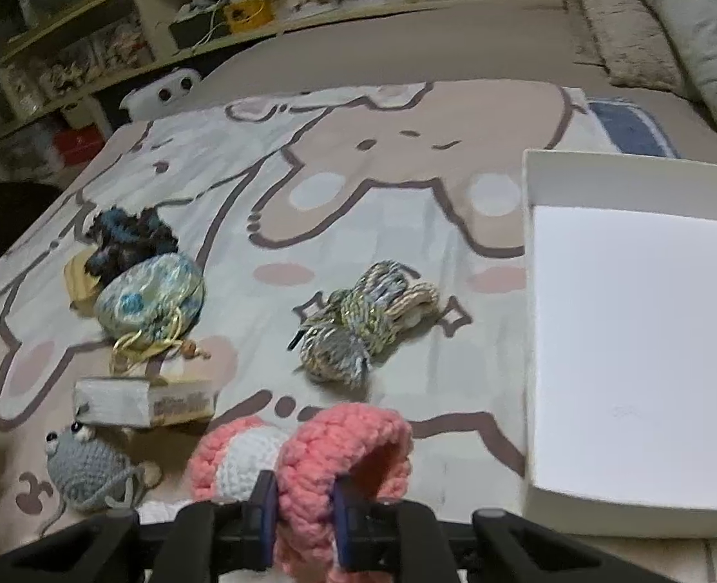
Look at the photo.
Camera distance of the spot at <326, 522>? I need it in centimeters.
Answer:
11.2
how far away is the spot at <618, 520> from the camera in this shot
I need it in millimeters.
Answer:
160
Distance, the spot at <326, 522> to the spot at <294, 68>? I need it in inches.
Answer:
33.4
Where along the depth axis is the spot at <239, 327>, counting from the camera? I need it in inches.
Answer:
13.1
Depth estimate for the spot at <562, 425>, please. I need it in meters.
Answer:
0.230
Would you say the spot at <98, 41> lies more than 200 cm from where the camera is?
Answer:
no
